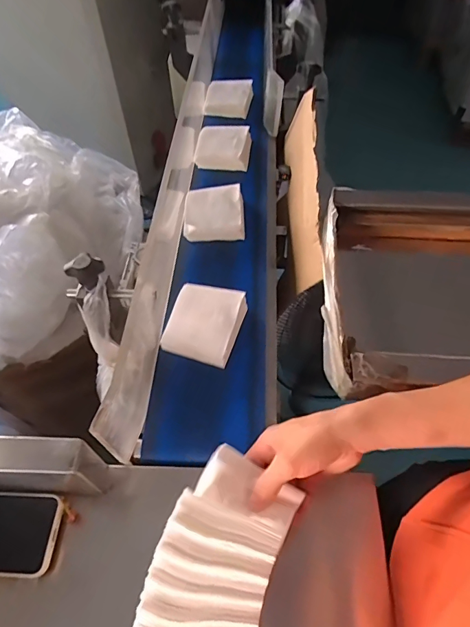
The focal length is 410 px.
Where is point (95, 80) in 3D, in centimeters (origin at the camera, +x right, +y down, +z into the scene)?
(-54.6, -91.3, 162.6)

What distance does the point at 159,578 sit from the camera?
13.38 inches

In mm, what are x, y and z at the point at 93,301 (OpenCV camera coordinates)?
(-181, -15, 527)

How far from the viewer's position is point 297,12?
1.002 metres

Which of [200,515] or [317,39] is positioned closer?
[200,515]

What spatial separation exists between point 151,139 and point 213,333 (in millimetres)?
1541

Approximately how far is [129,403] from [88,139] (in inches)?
71.69

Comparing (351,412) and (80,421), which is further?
(80,421)

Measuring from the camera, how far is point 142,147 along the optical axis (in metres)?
1.835

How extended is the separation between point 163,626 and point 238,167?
69.9cm

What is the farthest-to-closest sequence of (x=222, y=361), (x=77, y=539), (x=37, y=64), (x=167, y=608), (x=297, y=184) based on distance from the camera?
(x=37, y=64) → (x=297, y=184) → (x=222, y=361) → (x=77, y=539) → (x=167, y=608)

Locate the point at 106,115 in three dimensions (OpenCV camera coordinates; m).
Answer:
(-0.544, -0.841, 1.758)

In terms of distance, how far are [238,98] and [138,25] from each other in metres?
0.838

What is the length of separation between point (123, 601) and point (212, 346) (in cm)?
29.2

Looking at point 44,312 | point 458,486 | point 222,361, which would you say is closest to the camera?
point 458,486

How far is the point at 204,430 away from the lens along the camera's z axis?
1.708 feet

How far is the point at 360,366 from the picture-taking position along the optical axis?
0.445 meters

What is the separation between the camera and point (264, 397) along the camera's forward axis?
0.534 m

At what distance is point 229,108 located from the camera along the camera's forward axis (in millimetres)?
899

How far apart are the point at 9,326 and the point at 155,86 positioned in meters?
1.282

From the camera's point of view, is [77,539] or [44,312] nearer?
[77,539]

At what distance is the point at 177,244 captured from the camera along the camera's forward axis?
2.207ft

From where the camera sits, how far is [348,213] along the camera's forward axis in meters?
0.610
